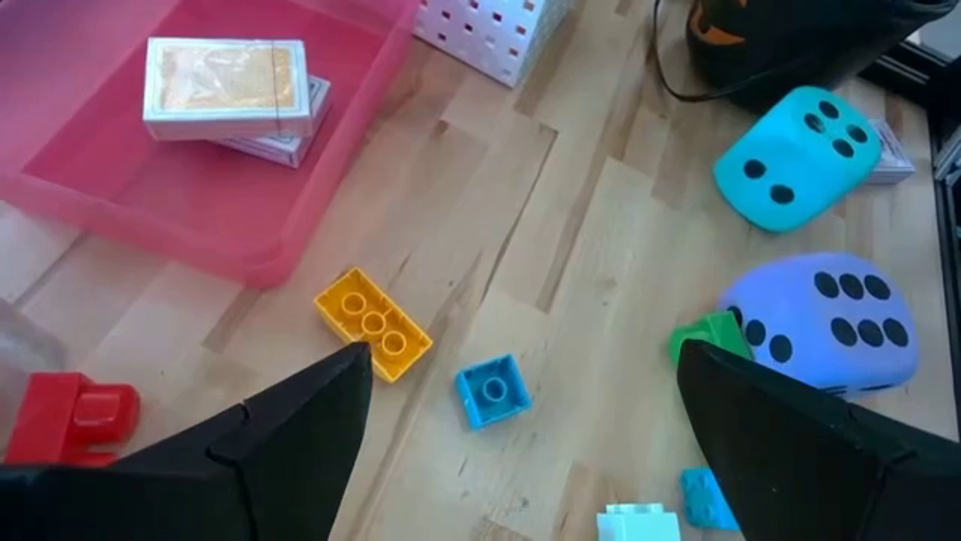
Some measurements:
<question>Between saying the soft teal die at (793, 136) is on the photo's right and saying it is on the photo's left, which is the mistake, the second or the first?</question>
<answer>the second</answer>
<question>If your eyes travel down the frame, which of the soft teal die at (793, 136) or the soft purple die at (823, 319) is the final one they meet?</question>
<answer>the soft purple die</answer>
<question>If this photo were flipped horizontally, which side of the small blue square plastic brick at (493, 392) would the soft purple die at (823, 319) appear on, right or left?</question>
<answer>left</answer>
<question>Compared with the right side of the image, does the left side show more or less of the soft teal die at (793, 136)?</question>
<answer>less</answer>
